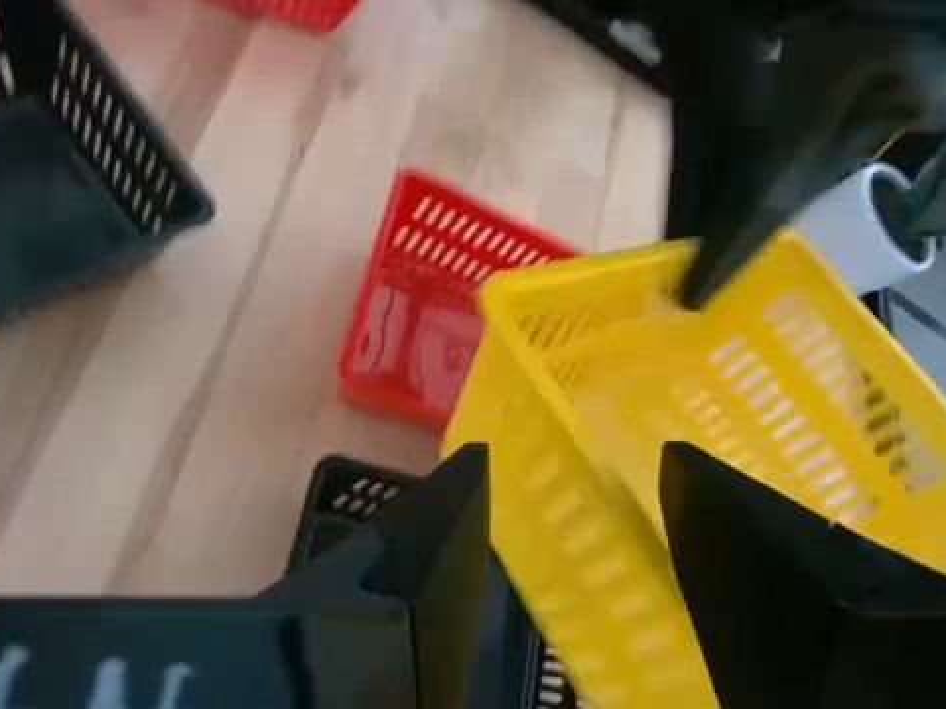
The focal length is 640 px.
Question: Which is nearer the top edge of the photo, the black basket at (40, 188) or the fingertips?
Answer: The black basket at (40, 188)

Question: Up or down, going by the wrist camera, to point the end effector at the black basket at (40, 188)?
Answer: Up

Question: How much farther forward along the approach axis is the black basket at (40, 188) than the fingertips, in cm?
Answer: About 17.4 cm

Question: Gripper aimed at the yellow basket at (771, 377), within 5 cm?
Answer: No

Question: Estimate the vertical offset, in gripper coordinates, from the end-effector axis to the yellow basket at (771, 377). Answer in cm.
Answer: Down by 2.4 cm

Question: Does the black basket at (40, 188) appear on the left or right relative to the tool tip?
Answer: Left

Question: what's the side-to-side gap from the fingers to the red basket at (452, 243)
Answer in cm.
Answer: Left by 4.2 cm

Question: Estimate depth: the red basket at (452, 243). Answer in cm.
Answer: About 33.1 cm

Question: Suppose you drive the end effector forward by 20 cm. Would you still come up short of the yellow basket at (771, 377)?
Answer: No

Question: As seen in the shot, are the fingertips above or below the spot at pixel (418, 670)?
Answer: Above

